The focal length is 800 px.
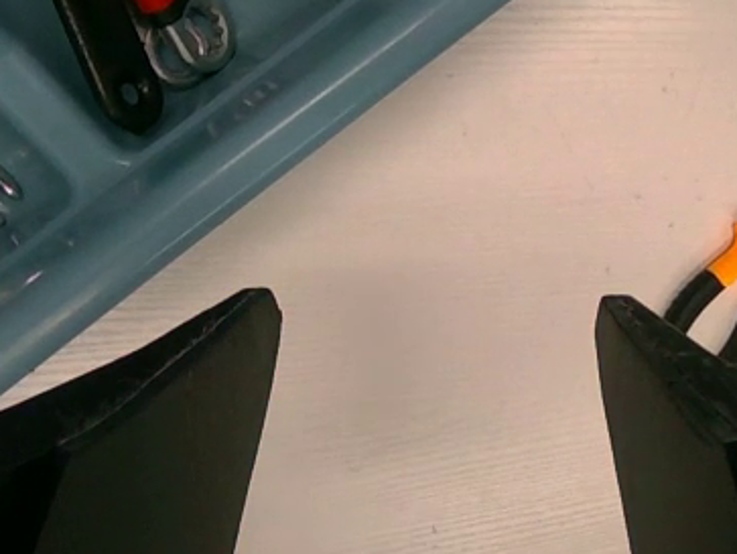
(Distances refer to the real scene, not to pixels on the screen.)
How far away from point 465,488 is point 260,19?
0.243m

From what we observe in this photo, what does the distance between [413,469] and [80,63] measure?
237 millimetres

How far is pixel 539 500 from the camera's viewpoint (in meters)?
0.412

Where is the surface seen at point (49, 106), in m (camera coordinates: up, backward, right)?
(0.055, -0.262, -0.101)

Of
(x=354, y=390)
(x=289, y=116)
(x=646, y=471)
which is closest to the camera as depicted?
(x=646, y=471)

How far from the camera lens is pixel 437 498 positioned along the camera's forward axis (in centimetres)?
40.0

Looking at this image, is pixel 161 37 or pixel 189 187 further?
pixel 161 37

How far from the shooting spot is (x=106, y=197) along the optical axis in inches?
10.45

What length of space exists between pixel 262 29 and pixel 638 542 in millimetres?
247

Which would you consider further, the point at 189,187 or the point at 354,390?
the point at 354,390

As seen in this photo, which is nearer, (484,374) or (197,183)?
(197,183)

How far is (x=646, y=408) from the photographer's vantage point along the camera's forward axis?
0.111 m

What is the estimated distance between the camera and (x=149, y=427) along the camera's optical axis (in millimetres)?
94

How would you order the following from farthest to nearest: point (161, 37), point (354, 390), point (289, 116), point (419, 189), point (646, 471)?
1. point (354, 390)
2. point (419, 189)
3. point (161, 37)
4. point (289, 116)
5. point (646, 471)

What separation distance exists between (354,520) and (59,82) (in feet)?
0.789

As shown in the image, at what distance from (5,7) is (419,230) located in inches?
7.06

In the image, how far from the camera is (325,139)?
243mm

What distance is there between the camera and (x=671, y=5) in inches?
13.50

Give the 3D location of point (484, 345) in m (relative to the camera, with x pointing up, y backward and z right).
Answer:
(-0.033, -0.378, 0.056)

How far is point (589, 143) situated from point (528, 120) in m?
0.033

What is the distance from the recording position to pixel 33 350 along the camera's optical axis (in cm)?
24.6

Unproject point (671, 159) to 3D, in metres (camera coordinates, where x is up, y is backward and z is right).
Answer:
(0.057, -0.367, 0.146)

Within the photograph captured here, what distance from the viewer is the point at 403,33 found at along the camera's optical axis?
0.235m
